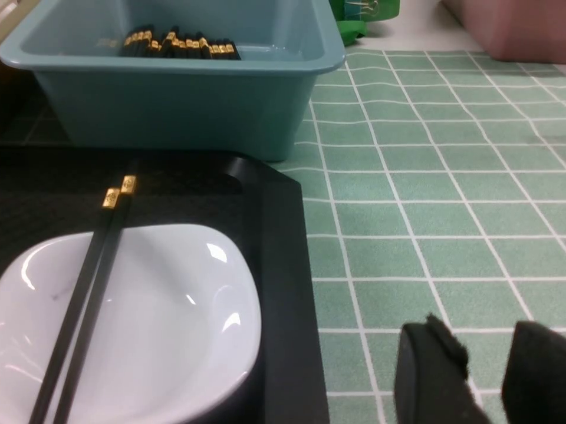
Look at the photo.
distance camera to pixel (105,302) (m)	0.284
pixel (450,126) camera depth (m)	0.490
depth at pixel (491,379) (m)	0.275
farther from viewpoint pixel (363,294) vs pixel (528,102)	pixel (528,102)
